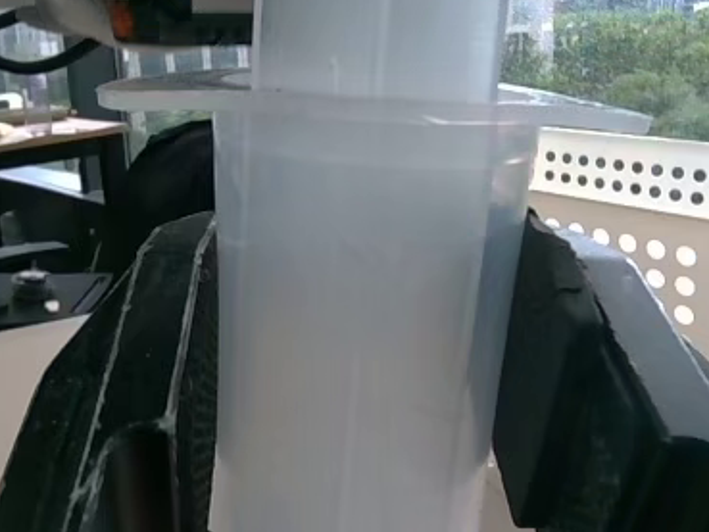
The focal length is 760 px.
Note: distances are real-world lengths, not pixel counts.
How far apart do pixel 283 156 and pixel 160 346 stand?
0.02 metres

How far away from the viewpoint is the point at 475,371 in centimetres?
8.5

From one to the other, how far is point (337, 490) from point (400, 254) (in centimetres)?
2.9

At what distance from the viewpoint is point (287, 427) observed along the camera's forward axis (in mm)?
86

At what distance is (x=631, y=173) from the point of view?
22.00 inches

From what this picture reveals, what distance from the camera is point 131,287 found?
0.254 ft

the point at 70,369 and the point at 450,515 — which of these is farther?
the point at 450,515

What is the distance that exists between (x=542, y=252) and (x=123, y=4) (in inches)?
3.65

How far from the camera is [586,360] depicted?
0.236 ft

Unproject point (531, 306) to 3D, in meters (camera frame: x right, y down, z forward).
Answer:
(0.018, 0.004, 0.082)

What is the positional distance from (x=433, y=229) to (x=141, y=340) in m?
0.03

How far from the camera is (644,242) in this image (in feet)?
1.21

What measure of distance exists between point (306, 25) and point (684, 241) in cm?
31.8

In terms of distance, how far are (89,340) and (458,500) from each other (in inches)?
1.83

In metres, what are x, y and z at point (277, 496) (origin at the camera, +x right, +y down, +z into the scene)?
(-0.009, 0.027, 0.090)

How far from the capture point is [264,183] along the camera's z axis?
0.08m

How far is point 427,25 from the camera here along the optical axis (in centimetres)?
7.3

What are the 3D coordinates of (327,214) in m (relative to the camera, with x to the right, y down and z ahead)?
(-0.003, -0.005, 0.077)

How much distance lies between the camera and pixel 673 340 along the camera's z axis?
0.230 feet
